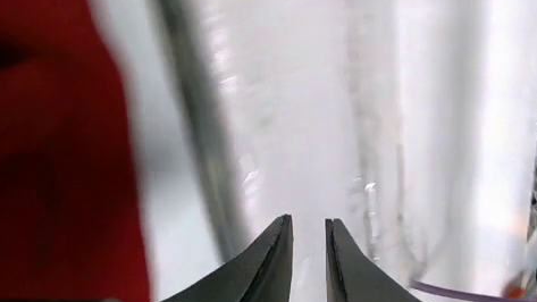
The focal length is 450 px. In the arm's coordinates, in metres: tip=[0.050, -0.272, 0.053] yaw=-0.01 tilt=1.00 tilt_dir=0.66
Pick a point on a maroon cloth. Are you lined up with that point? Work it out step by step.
Maroon cloth: pixel (52, 219)
Where the gripper would land if lowered straight down: (224, 195)
Error right in the image ≈ -0.062 m
Error up in the image ≈ 0.011 m (as if seen from straight overhead; perspective puts the point's pixel below the landing spot)
Image right, in the arm's axes = (cos(yaw), sin(yaw)) = (cos(-0.01), sin(-0.01)) = (1.000, -0.010)
Image up, in the arm's axes = (-sin(yaw), cos(yaw)) = (0.010, 1.000)
Move = error right · image right + error up · image up = -0.062 · (1.000, -0.010) + 0.011 · (0.010, 1.000) = (-0.062, 0.012) m
Target = tip + move = (0.050, -0.272) + (-0.062, 0.012) = (-0.012, -0.260) m
Distance to move = √((-0.062)² + 0.012²) = 0.063 m
Lined up (within 0.02 m)? 0.063 ≥ 0.02, so no
